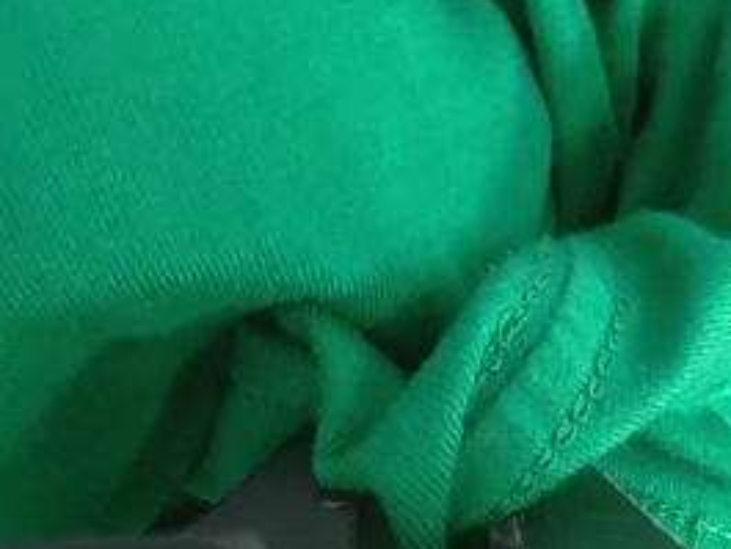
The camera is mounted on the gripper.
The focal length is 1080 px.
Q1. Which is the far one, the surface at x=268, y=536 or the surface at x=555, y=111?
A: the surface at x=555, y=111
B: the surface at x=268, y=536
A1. A: the surface at x=555, y=111

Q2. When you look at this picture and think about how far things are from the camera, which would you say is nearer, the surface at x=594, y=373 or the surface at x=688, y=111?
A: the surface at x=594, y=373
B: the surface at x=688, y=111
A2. A: the surface at x=594, y=373

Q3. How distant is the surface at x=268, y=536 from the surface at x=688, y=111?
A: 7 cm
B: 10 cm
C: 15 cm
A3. A: 7 cm

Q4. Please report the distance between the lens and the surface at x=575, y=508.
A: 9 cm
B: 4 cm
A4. A: 9 cm

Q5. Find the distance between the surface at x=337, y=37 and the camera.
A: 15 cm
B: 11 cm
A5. B: 11 cm

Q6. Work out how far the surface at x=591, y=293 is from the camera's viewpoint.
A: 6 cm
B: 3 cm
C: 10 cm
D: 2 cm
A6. C: 10 cm

